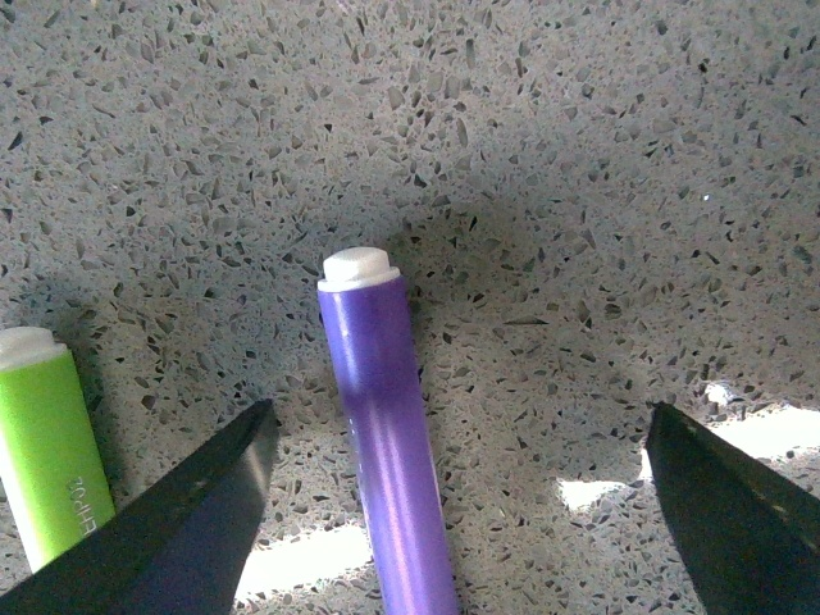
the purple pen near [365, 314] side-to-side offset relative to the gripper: left by 1.7 cm
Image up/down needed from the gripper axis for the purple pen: up
